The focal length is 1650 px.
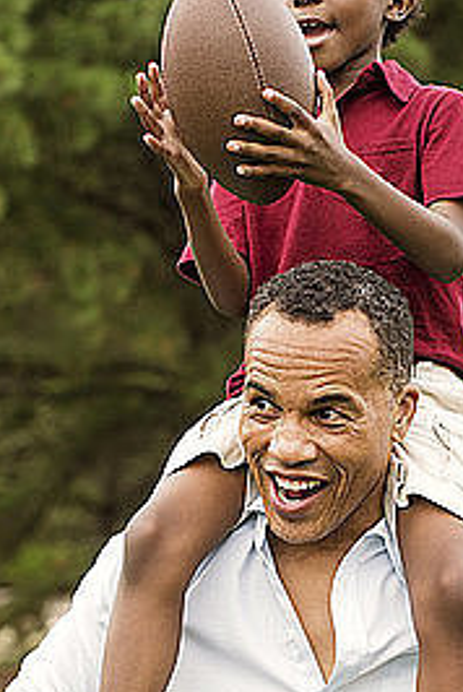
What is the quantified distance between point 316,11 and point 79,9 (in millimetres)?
8412

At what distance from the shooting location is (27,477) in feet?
49.8

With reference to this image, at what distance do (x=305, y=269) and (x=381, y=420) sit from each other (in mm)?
241

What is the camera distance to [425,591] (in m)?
2.19

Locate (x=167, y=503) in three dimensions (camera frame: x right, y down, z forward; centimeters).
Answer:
(-9, 22, 232)

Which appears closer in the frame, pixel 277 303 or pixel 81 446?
pixel 277 303

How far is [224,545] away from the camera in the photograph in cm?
237

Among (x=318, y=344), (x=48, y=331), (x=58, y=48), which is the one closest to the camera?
(x=318, y=344)

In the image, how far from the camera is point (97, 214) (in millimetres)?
12879

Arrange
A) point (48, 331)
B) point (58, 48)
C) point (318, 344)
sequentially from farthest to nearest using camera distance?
1. point (48, 331)
2. point (58, 48)
3. point (318, 344)

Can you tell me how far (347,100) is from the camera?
2683 mm

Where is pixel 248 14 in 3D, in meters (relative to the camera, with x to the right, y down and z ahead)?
(0.03, -0.48, 2.42)

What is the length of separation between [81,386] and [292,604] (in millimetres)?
11916

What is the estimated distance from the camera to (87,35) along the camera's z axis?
10.6 meters

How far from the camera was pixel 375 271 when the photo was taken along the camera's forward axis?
2474 millimetres

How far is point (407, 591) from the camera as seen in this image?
2.26 meters

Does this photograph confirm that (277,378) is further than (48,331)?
No

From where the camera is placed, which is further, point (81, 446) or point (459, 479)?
point (81, 446)

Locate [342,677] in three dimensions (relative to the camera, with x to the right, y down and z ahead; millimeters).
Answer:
(146, 442, 2174)

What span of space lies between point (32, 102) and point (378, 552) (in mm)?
8765

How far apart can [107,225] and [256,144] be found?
1076 centimetres

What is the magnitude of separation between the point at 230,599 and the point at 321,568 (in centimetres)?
13

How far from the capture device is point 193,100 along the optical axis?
2.41 meters
